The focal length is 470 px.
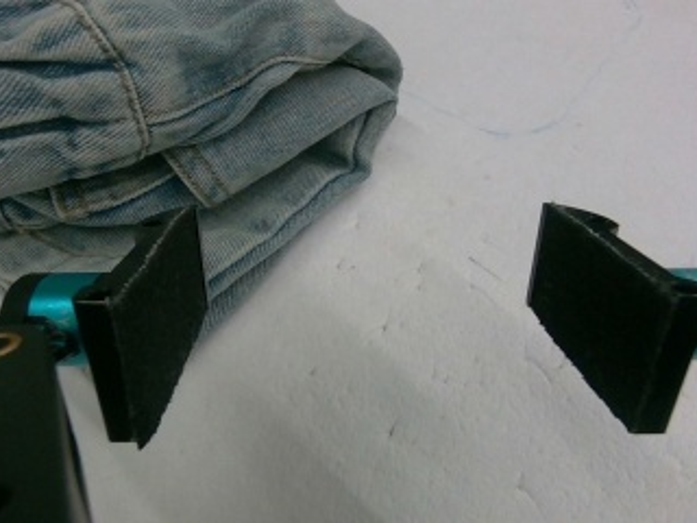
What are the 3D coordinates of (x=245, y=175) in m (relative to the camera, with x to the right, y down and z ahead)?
(-0.034, -0.028, 0.152)

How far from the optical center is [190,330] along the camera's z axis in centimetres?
10.2

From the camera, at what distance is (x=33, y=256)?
5.79 inches

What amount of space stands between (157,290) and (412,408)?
87 mm

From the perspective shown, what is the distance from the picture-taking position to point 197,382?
14.1cm

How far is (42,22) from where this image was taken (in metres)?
0.109

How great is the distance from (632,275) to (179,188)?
12.6cm

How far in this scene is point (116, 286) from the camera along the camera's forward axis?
0.075 metres

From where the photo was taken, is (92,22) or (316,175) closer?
(92,22)

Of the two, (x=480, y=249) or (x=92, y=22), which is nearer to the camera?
(x=92, y=22)

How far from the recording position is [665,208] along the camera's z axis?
19.6cm

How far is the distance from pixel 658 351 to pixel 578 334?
20 mm

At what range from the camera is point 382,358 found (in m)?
0.151

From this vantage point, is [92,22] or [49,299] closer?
[49,299]

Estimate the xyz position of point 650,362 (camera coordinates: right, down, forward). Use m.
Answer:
(0.050, 0.017, 0.080)

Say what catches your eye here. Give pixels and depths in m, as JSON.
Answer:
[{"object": "denim", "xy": [107, 120], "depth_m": 0.119}]

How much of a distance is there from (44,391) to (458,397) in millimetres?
116

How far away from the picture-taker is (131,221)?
0.147 m
